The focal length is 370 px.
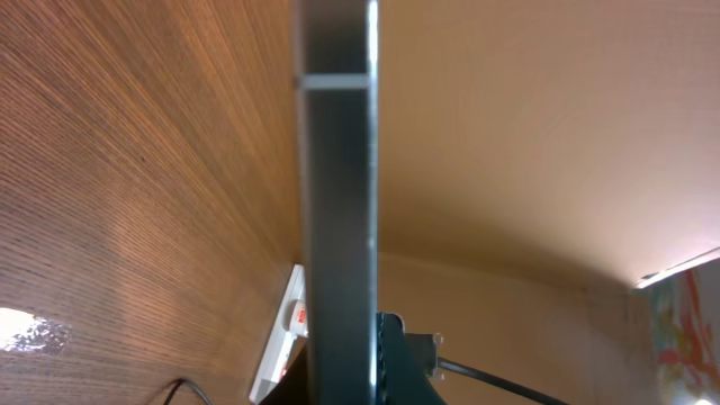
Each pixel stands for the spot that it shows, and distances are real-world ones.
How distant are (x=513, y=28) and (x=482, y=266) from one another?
70.2 cm

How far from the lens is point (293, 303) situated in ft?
1.788

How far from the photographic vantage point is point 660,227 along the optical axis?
25.34 inches

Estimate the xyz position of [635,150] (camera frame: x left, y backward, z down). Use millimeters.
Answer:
(-376, -495, -73)

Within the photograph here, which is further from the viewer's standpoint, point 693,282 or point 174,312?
point 693,282

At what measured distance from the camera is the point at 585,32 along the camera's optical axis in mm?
367

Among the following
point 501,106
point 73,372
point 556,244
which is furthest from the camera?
point 556,244

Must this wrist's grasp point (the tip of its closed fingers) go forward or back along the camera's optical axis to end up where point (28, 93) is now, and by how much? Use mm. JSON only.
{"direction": "forward", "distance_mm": 72}

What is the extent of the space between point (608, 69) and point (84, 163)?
1.593ft

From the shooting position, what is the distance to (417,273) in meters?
0.964

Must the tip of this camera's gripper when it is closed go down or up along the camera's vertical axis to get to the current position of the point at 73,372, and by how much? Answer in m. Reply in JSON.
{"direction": "down", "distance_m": 0.068}

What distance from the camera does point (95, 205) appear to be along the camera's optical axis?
0.691ft

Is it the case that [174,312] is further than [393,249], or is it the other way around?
[393,249]

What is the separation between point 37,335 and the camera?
0.629 ft

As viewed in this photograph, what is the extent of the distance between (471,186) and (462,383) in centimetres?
48.6

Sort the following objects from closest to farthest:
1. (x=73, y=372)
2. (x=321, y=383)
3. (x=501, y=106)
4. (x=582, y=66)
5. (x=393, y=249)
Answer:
(x=321, y=383), (x=73, y=372), (x=582, y=66), (x=501, y=106), (x=393, y=249)

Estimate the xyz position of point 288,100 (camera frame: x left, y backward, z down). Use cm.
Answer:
(8.9, -44.7, -12.6)

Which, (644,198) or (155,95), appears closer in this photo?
(155,95)

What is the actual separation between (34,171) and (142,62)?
91 mm

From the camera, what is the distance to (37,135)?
0.174 m

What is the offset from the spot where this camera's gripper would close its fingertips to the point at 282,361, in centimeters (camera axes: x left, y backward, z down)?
(11.2, -43.0, 19.5)

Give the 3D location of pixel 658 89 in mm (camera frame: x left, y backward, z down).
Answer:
(-335, -406, -129)

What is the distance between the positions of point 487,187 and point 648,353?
0.628 m

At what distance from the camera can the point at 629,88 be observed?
41.3 centimetres

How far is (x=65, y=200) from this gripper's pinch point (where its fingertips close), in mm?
188

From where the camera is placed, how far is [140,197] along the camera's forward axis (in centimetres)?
24.4

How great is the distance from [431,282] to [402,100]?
1.893 ft
